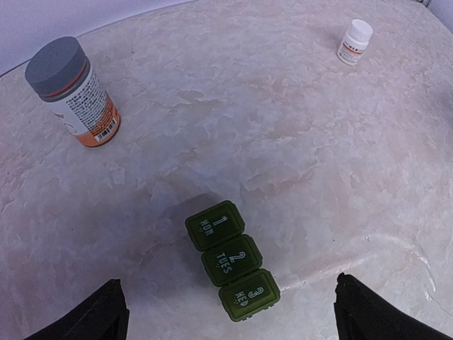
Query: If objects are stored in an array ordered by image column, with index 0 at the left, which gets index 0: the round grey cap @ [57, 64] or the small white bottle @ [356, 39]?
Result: the round grey cap
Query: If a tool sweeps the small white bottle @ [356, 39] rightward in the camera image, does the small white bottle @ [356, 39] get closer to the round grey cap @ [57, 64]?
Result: no
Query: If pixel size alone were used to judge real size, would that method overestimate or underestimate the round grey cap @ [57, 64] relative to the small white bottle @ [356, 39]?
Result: overestimate
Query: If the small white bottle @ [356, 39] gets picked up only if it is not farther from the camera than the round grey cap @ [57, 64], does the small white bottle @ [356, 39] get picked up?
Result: no
